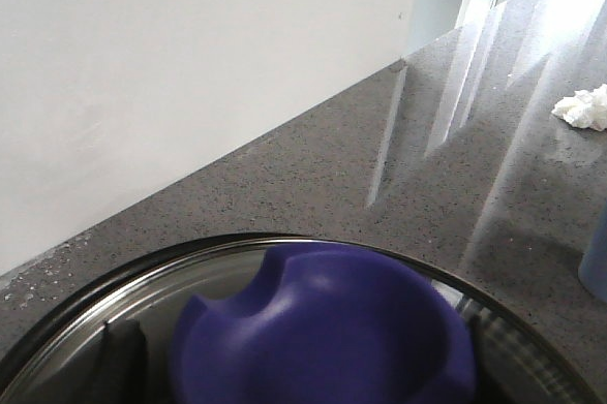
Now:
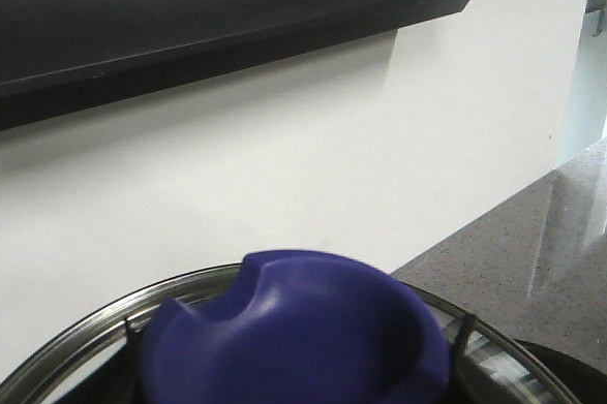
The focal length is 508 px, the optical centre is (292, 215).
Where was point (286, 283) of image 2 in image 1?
moved
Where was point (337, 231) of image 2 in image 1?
[110, 99]
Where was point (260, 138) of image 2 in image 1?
out of view
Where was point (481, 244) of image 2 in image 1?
[315, 135]
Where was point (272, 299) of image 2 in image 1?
moved
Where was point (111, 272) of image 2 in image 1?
out of view
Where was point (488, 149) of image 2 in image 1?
[329, 16]
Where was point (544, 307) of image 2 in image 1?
[376, 205]
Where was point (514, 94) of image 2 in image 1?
out of view
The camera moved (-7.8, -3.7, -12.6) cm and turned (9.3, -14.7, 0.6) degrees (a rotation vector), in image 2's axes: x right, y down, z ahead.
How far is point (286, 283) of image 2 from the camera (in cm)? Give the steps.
Same point in image 1: it moved, so can't triangulate
Depth ≈ 11.1 cm
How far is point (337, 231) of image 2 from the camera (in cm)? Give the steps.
Same point in image 1: (110, 99)
Lens distortion: small
With the camera's turn undone = (110, 99) rotated by (-9.3, 14.7, -0.6) degrees = (249, 189)
Parallax in x = 249 - 337 = -88 px
Pixels from centre = 249 - 292 = -43 px
Depth = (focal length * move right - pixels from centre * move ahead) / parallax = (508 * (-7.8) - (-43) * (-12.6)) / (-88) = (-3962.4 - 541.8) / (-88) = -4504.2 / (-88) = 51.2 cm
